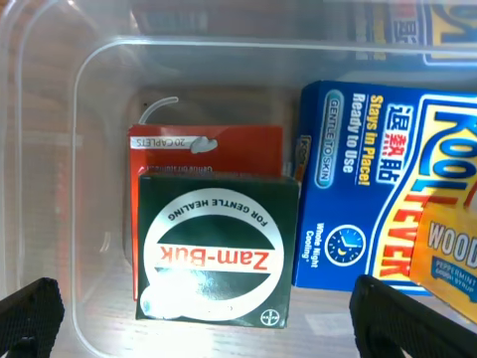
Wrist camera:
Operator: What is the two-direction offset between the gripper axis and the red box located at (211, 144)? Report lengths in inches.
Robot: 0.3 inches right and 0.8 inches up
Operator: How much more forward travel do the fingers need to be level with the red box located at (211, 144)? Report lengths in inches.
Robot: 2.8 inches
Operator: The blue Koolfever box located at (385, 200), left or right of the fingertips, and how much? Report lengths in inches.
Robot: 3.6 inches right
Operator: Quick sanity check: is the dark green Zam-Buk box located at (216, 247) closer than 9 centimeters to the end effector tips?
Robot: yes
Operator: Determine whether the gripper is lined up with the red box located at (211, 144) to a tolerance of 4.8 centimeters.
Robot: yes
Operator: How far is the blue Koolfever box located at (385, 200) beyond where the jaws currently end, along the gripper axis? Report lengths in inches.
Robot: 2.6 inches
